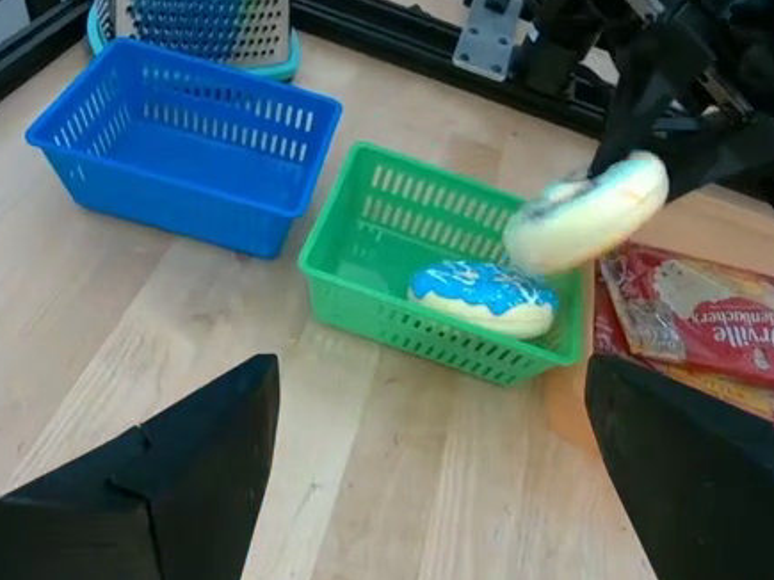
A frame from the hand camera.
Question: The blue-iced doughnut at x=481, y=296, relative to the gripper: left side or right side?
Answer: right

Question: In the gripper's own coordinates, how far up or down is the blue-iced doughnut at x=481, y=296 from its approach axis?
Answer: 5.8 cm down

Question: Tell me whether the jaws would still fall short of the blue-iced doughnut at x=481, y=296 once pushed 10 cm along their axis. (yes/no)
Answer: yes

